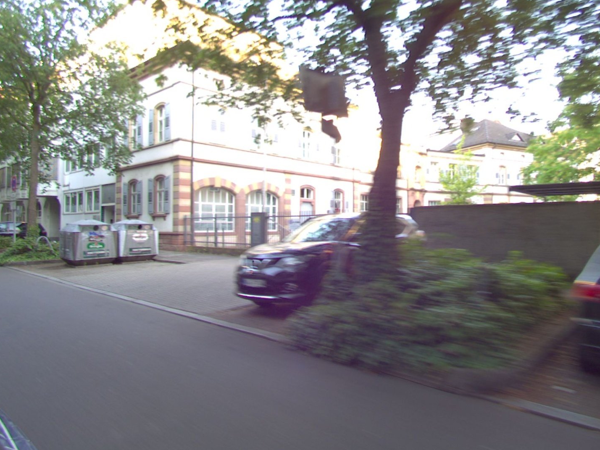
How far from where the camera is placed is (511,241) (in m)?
9.79

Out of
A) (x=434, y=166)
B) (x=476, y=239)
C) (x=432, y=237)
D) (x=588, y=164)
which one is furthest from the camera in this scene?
(x=434, y=166)

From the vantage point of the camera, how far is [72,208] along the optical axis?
31125 millimetres

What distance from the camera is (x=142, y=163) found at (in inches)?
915

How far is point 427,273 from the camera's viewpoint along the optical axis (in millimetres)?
5361

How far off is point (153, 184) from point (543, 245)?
61.7 ft

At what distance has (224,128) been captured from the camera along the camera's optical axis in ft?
73.5

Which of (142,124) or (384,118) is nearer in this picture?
(384,118)

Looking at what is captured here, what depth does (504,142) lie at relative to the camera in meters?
41.9

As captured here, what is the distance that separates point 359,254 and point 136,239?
1255 centimetres

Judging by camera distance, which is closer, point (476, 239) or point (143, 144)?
point (476, 239)

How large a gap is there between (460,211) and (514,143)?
124 ft

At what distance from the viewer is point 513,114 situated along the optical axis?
891 cm

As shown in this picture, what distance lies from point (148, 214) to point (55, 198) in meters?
15.9

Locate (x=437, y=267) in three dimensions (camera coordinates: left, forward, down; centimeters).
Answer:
(-182, 543, 54)

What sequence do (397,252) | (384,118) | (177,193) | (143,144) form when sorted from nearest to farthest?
(397,252) < (384,118) < (177,193) < (143,144)

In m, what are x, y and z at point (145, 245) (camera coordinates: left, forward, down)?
(5.93, 16.79, 0.77)

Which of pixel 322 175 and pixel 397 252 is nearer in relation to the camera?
pixel 397 252

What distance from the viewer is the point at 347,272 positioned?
22.6 ft

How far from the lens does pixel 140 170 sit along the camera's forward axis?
23.5m

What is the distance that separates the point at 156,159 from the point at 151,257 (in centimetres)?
695

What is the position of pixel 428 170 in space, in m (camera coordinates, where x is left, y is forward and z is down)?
(-12.15, 38.61, -5.00)

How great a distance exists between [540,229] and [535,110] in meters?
2.65
